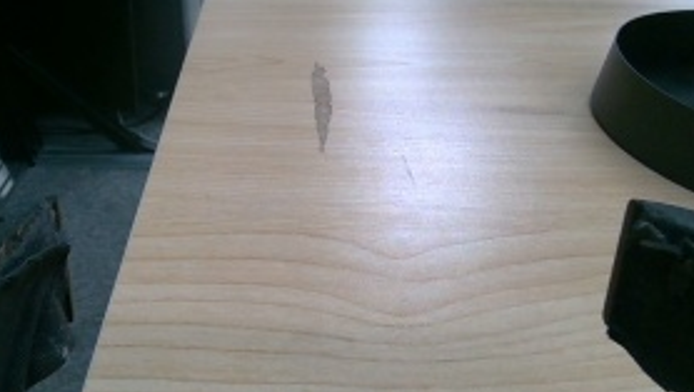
**Question:** How far off is the dark scuff at x=320, y=106 from whoever took this picture? In cm, please. Reply in plain English.
**Answer:** Around 27.5 centimeters.

**Question:** Tell me the distance from the viewpoint to the spot at pixel x=373, y=1. In cm, please. Reply in plain English.
**Answer:** Roughly 40.3 centimeters.

**Question:** the depth at the spot at pixel x=141, y=101? In cm, please. Reply in plain English.
**Answer:** Its depth is about 117.0 centimeters.

